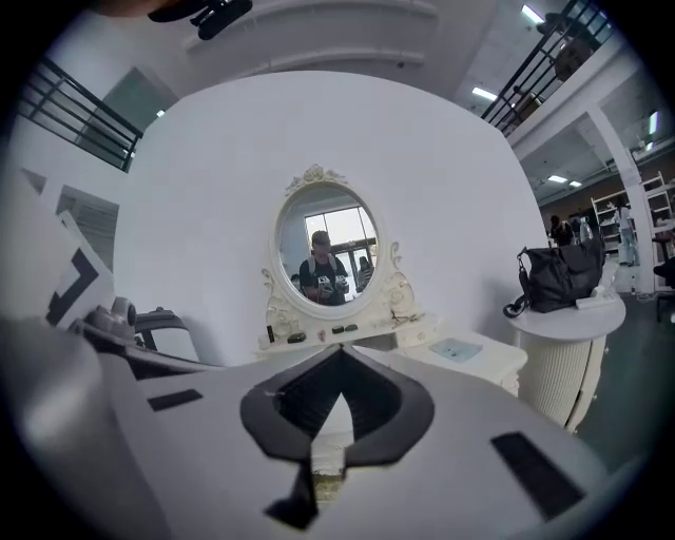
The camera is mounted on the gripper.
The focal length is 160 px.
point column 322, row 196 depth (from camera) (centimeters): 70.5
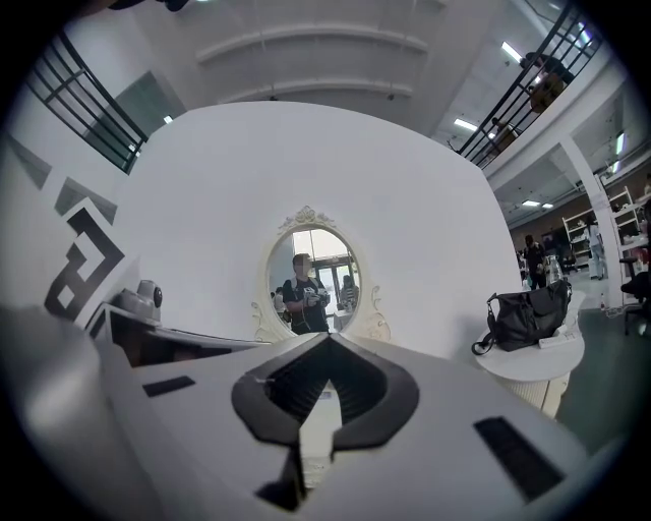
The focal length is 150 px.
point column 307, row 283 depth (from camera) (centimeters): 72.3
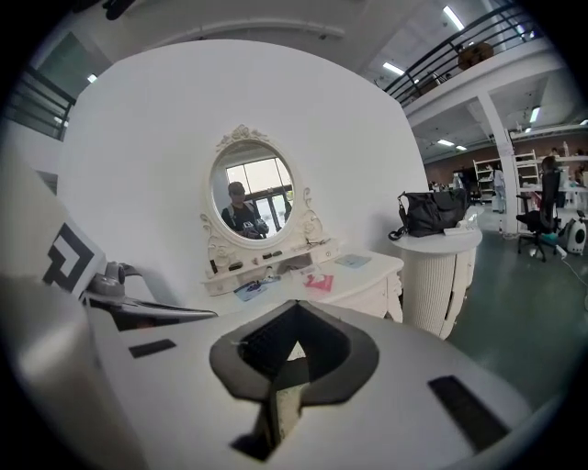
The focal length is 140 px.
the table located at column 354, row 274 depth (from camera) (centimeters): 49.6
